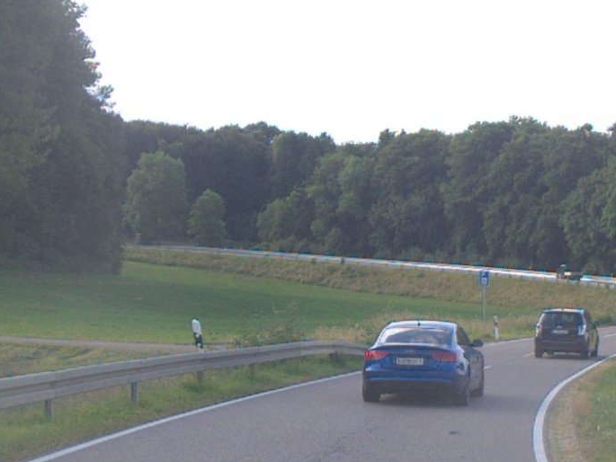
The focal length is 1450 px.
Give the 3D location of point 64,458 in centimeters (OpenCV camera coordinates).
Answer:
(-239, 214, 1429)

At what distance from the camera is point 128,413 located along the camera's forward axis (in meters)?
19.4

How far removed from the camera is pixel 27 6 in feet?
157

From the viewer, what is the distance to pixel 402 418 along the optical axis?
2097cm

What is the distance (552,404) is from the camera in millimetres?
25099

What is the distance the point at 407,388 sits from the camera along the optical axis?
23302 millimetres

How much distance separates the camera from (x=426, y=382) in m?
23.2

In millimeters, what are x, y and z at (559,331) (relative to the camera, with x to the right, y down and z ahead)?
(8249, 3111, 47091)

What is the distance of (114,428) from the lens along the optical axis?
18080 millimetres

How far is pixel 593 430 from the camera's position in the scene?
68.4 feet

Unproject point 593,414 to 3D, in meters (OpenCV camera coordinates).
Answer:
(4.51, 2.78, 22.71)

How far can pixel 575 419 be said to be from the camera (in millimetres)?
22078
